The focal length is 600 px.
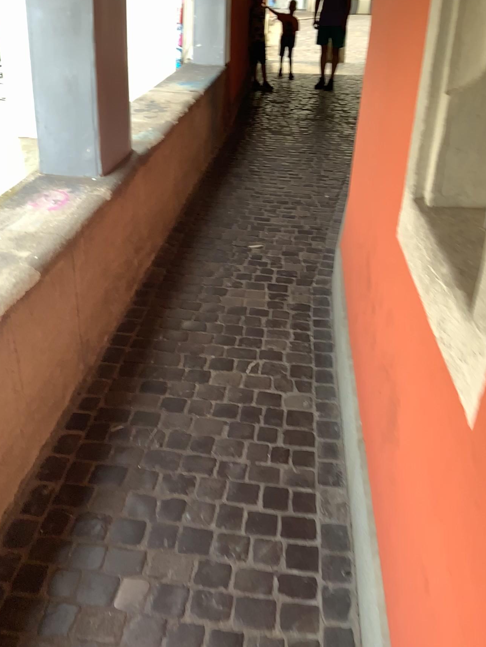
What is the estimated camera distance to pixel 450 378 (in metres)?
1.05

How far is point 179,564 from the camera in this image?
1.67 meters

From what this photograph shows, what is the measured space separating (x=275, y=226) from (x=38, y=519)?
8.23ft

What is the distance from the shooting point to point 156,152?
3201 millimetres

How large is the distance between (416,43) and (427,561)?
121 cm

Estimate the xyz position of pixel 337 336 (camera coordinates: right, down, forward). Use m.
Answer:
(0.42, 0.06, 2.67)

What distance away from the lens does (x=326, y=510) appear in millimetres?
1852

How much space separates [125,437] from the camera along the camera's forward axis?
6.85 feet

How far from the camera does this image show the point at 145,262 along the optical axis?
3.09m

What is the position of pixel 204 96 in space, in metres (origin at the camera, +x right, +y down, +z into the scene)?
(-0.29, -1.73, 4.54)

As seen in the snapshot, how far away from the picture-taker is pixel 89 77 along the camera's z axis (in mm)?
2401

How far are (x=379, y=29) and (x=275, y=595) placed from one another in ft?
6.02

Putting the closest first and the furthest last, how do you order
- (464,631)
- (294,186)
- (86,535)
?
(464,631) → (86,535) → (294,186)

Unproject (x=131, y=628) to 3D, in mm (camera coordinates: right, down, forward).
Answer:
(-275, 753, 1508)

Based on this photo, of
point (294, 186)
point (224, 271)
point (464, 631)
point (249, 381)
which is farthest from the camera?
point (294, 186)

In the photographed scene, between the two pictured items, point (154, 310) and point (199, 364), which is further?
point (154, 310)

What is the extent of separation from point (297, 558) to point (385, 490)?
0.42m

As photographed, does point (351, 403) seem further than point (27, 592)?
Yes

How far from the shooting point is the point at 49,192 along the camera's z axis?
2408 millimetres

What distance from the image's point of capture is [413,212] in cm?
146

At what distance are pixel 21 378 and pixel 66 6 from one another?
146 cm

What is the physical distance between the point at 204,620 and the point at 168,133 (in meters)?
2.70

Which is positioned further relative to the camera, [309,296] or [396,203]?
[309,296]
